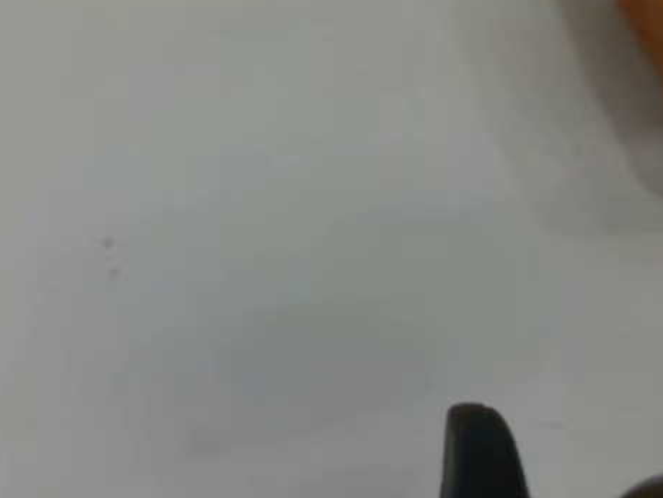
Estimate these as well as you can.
Compared with the spot at pixel <12, 398>, is the spot at pixel <201, 42> closer to the camera?
Answer:
No
The spot at pixel <254, 394> — depth? (in centimeters) Roughly is fine. Tell me briefly.
Answer:
Roughly 44 cm from the viewpoint.
Estimate the camera's range to the spot at pixel <472, 82>. (in centimeters) Roughly is fine. Tell me briefly.
Answer:
About 53 cm from the camera.
What's the distance to the spot at pixel <84, 318> from the camera position? (in centimeters) Roughly is fine. Tell me briefly.
Answer:
Roughly 47 cm from the viewpoint.
Checking: how far is the spot at pixel <54, 384> from my camera right now? (in centimeters) Roughly is fine. Tell me briefly.
Answer:
Around 46 cm.
Are the camera and the spot at pixel <542, 307> more than 20 cm apart?
Answer:
Yes
